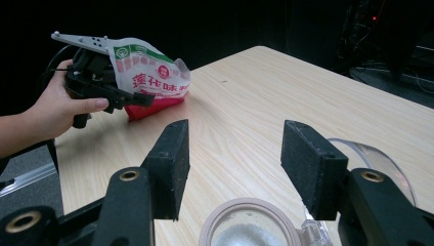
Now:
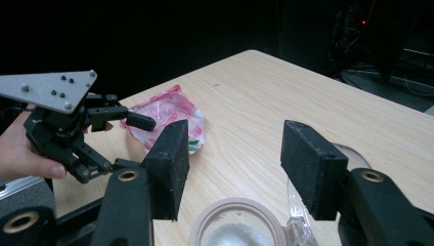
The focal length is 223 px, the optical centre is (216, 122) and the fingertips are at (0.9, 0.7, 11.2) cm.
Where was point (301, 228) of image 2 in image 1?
[317, 231]
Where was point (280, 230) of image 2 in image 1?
[294, 232]
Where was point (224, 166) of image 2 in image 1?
[233, 164]
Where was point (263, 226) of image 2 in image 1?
[275, 227]
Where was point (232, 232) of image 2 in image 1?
[243, 232]
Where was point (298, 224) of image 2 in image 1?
[313, 228]
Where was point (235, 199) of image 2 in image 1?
[246, 199]
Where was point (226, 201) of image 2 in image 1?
[237, 201]
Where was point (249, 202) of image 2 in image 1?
[259, 202]
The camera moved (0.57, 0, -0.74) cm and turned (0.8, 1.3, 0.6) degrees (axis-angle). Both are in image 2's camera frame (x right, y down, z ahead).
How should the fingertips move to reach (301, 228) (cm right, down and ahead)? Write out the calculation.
Same point in image 1: (317, 231)
Lens distortion: small
Corrected for the turn = (317, 231) rotated by (-0.8, -1.3, -0.6) degrees = (313, 233)
Disparity in x = 313 - 301 = 12 px
Pixels from centre = 313 - 216 = 97 px
Depth = (focal length × move right - pixels from centre × move ahead) / disparity = (223 × 0.57 - 97 × (-0.74)) / 12 = (127.11 - (-71.78)) / 12 = 198.89 / 12 = 16.6 cm
Right of the camera = (x - centre x) × depth / focal length = (301 - 216) × 16.6 / 223 = 6.3 cm
Down from the camera = (y - centre y) × depth / focal length = (228 - 122) × 16.6 / 223 = 7.9 cm
Offset = (right, down, depth) - fingertips = (6.3, 7.9, 16.6) - (0.9, 0.7, 11.2) = (5.4, 7.2, 5.4) cm
If I closed now, would that point be between the fingertips? no
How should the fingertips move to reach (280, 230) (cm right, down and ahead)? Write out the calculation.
Same point in image 1: (294, 232)
Lens distortion: small
Corrected for the turn = (294, 232) rotated by (-0.8, -1.3, -0.6) degrees = (290, 234)
Disparity in x = 290 - 280 = 10 px
Pixels from centre = 290 - 216 = 74 px
Depth = (focal length × move right - pixels from centre × move ahead) / disparity = (223 × 0.57 - 74 × (-0.74)) / 10 = (127.11 - (-54.76)) / 10 = 181.87 / 10 = 18.2 cm
Right of the camera = (x - centre x) × depth / focal length = (280 - 216) × 18.2 / 223 = 5.2 cm
Down from the camera = (y - centre y) × depth / focal length = (230 - 122) × 18.2 / 223 = 8.8 cm
Offset = (right, down, depth) - fingertips = (5.2, 8.8, 18.2) - (0.9, 0.7, 11.2) = (4.3, 8.1, 7.0) cm
If I closed now, would that point be between the fingertips? no
